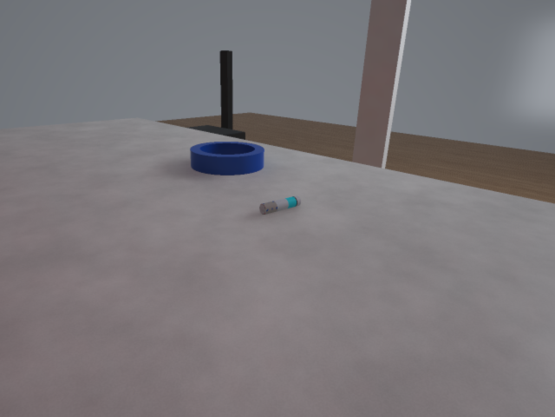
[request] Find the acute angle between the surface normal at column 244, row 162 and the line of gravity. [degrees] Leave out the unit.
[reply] 90
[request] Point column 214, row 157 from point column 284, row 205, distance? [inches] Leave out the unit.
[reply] 6
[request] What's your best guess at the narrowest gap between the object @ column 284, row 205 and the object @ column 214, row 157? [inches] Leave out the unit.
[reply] 5
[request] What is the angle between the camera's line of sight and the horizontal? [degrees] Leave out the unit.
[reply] 21
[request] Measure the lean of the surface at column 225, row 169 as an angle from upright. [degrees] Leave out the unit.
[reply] 0
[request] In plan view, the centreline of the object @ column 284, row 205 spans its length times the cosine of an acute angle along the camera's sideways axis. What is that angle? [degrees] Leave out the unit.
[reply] 38
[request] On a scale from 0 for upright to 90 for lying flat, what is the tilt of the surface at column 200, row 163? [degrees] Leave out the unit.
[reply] 0
